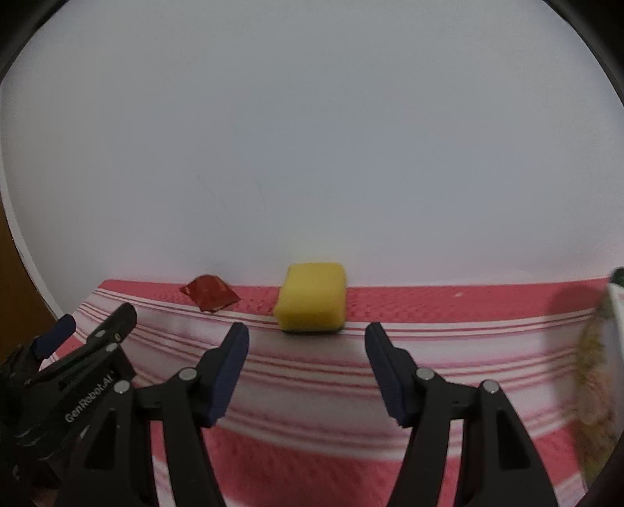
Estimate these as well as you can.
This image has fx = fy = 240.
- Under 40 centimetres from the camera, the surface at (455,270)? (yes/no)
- yes
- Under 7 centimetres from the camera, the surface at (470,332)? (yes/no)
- no
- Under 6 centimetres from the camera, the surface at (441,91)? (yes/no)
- no
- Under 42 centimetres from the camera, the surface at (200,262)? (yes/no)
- yes
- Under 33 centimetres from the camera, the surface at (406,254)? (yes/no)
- yes
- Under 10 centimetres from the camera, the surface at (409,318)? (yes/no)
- no
